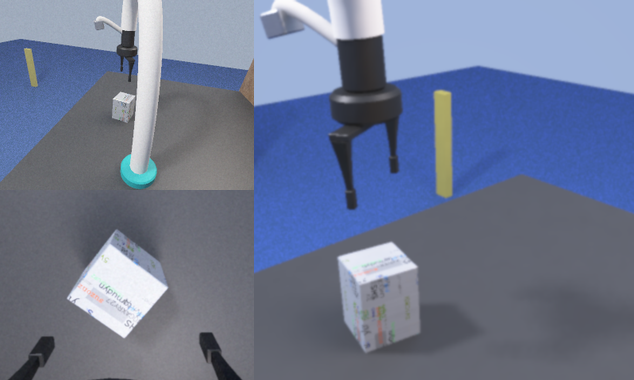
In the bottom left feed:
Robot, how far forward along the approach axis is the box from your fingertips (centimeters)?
7.6 cm.
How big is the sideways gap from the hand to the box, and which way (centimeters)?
1.0 cm to the left.
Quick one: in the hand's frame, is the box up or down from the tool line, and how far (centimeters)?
0.8 cm up.
